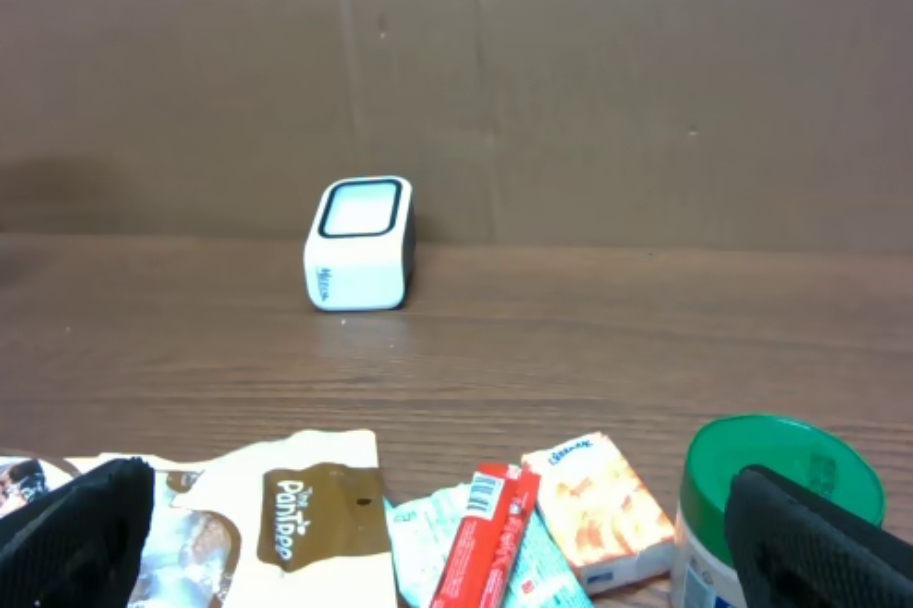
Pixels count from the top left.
Query: Describe the move, relative to the hand, that would put the fingertips at the green packet @ <420, 522>. I need it in inches.
Result: left 0.5 in; down 6.4 in; forward 5.7 in
Query: how far do the fingers have to go forward to get to the green lid @ <777, 442>
I need it in inches.
Result: 4.4 in
Query: What left-right shift would put the TCP in line with the green lid @ <777, 442> (inches)?
Result: right 5.1 in
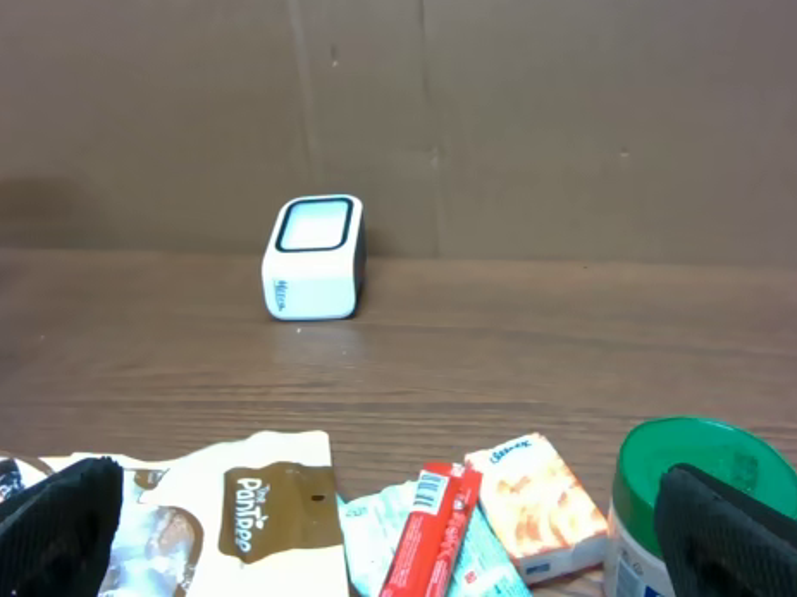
Query: Describe the move, relative to the hand, that would put the fingertips at the green packet @ <370, 516>. I need it in inches.
Result: left 0.5 in; down 6.4 in; forward 5.7 in
Query: how far do the fingers have to go forward to get to the red packet @ <448, 487>
I need it in inches.
Result: 6.0 in
Query: What left-right shift would put the TCP in line with the green lid @ <703, 443> (inches)?
Result: right 5.1 in
